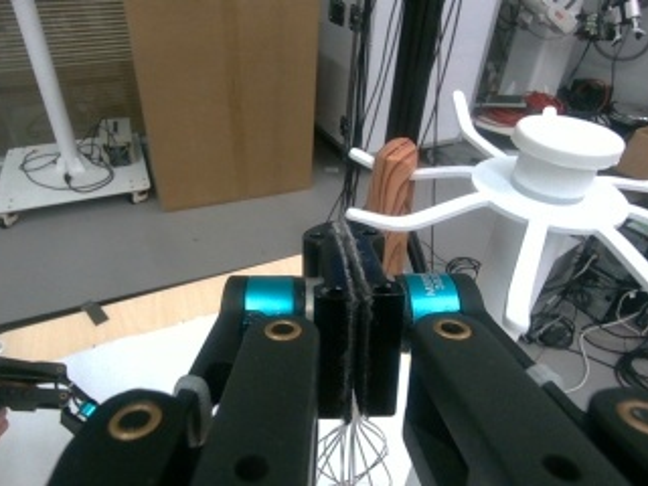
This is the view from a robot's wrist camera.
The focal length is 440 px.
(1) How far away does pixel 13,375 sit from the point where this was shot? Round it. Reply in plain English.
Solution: The z-distance from the camera to pixel 13,375 is 1 ft.
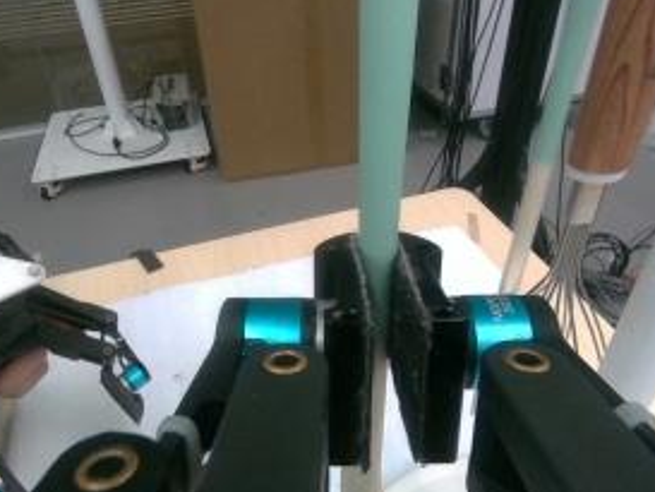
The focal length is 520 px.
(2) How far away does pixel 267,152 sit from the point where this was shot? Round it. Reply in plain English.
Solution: The z-distance from the camera to pixel 267,152 is 6 ft.
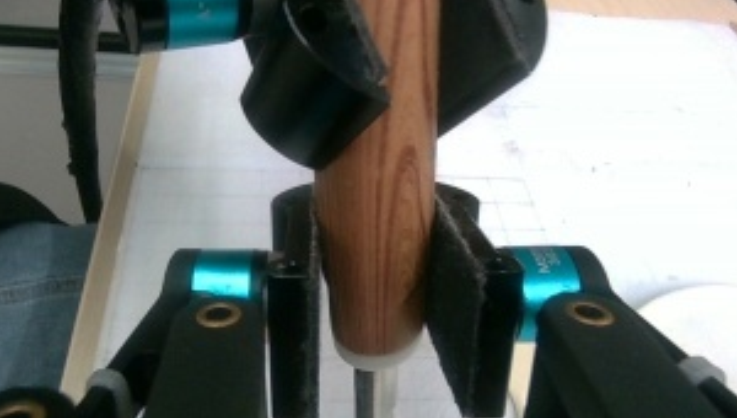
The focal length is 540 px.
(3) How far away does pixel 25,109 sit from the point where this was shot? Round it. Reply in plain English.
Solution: The z-distance from the camera to pixel 25,109 is 4 ft.
